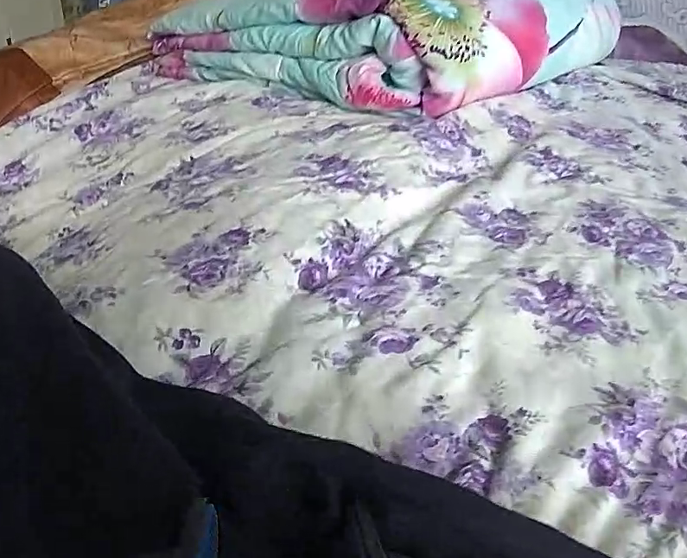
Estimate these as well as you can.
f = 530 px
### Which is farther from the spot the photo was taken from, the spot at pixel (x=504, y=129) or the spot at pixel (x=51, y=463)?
the spot at pixel (x=504, y=129)

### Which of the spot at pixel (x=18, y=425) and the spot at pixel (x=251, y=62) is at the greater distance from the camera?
the spot at pixel (x=251, y=62)

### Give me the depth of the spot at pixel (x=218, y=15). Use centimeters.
about 51.5cm

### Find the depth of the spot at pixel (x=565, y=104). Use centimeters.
about 47.3cm

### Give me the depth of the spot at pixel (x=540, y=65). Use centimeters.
about 46.2cm

